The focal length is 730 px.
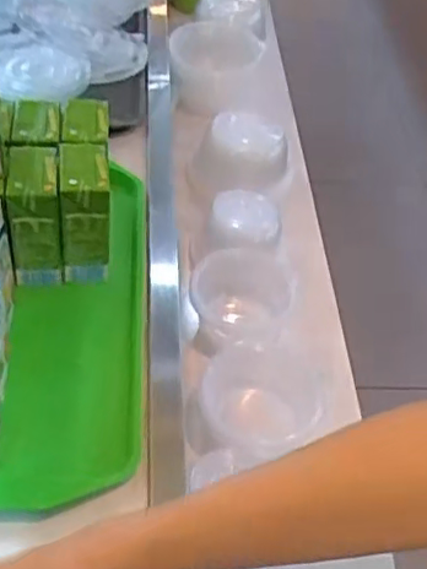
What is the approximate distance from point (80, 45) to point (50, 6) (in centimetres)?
7.6

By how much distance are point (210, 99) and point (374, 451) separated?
0.776 meters

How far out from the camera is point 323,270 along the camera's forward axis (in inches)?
36.66

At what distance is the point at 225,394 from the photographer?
70.5 centimetres

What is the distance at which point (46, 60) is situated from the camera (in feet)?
2.717

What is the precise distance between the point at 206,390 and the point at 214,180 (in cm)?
37.8

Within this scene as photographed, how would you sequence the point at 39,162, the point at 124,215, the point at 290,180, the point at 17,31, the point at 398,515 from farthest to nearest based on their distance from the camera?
the point at 290,180 > the point at 17,31 > the point at 124,215 > the point at 39,162 > the point at 398,515

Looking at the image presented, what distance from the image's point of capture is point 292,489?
1.195ft

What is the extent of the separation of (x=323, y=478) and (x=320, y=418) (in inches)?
14.36

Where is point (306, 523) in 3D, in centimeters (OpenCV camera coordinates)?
(4.9, 12.4, 36.8)

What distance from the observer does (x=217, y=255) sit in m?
0.779

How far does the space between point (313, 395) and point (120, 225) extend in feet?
0.838

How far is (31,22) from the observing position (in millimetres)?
866

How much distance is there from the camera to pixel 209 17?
112.5cm

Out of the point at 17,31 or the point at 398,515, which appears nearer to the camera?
the point at 398,515

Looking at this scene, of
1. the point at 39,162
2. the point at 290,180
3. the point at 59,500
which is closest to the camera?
the point at 59,500

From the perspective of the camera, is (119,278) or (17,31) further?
(17,31)

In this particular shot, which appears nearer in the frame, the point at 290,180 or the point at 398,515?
the point at 398,515

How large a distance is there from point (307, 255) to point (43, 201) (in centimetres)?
42.9

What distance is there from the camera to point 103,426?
2.010ft

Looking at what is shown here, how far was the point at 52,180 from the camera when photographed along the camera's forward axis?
1.963ft

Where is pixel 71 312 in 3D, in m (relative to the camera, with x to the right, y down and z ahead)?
(-0.128, 0.026, 0.655)

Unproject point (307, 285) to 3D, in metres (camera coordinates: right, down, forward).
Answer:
(0.108, 0.002, 0.850)
